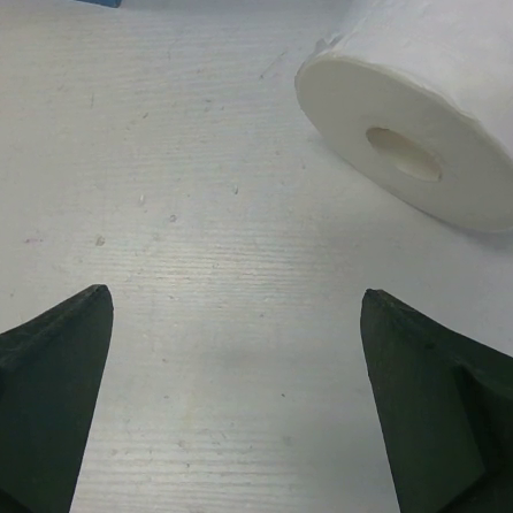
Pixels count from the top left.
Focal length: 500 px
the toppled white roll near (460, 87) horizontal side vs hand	right
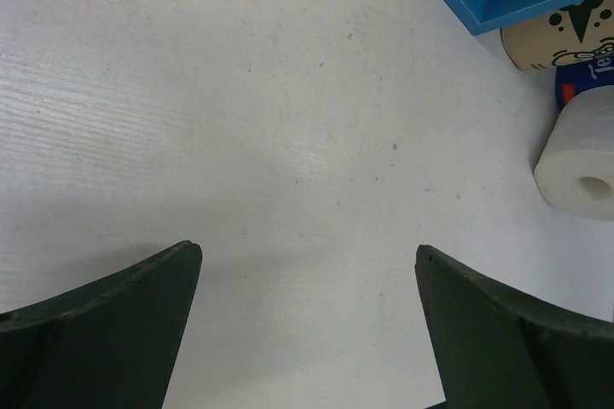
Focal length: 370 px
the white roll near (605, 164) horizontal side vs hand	right
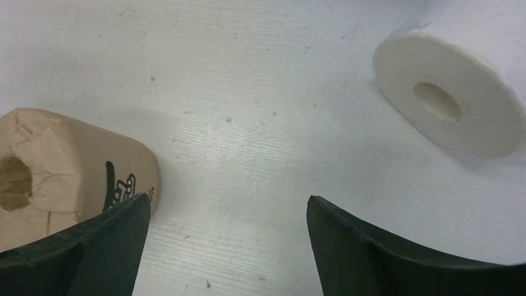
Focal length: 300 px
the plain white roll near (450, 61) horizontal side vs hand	right
